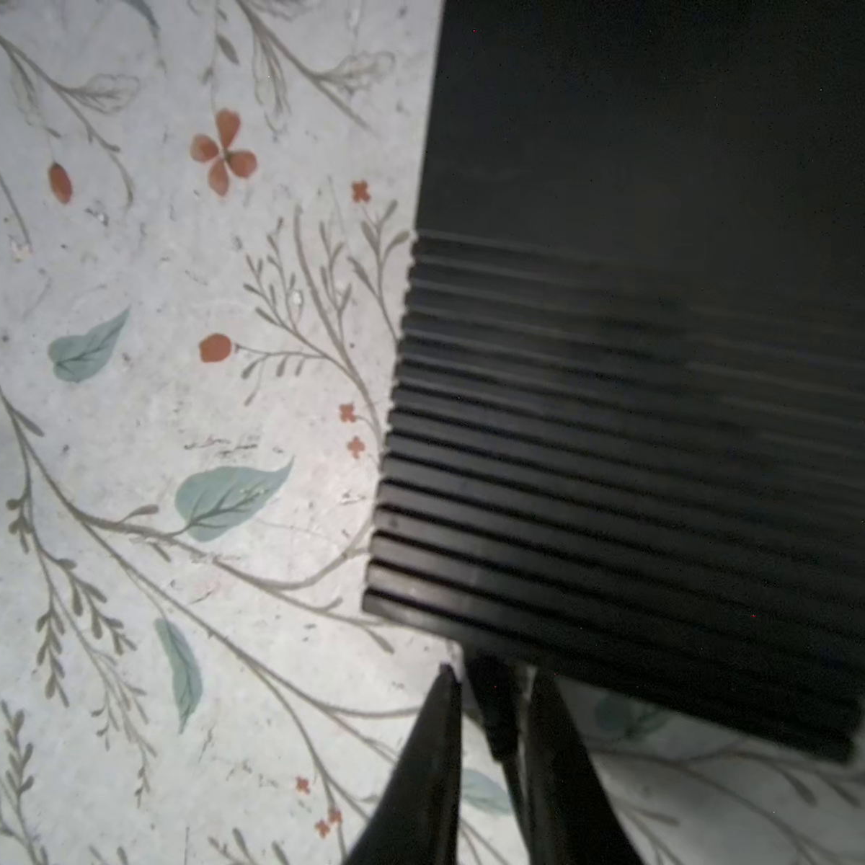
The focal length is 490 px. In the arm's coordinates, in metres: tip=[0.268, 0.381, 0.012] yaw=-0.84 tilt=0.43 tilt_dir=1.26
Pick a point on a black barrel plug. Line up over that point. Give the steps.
Black barrel plug: pixel (499, 712)
Where the gripper would land: (489, 699)
Error right in the image ≈ 0.003 m
Error up in the image ≈ -0.001 m
Image right, in the arm's axes = (cos(yaw), sin(yaw)) = (cos(-0.84), sin(-0.84)) = (0.667, -0.745)
Image up, in the arm's axes = (-sin(yaw), cos(yaw)) = (0.745, 0.667)
Move = error right × image right + error up × image up = 0.003 × (0.667, -0.745) + (-0.001) × (0.745, 0.667) = (0.001, -0.003) m
Target = tip + move = (0.268, 0.381) + (0.001, -0.003) = (0.269, 0.378) m
Length of the move = √(0.001² + (-0.003)²) = 0.003 m
Lined up before the move (within 0.02 m)? 0.003 < 0.02, so yes
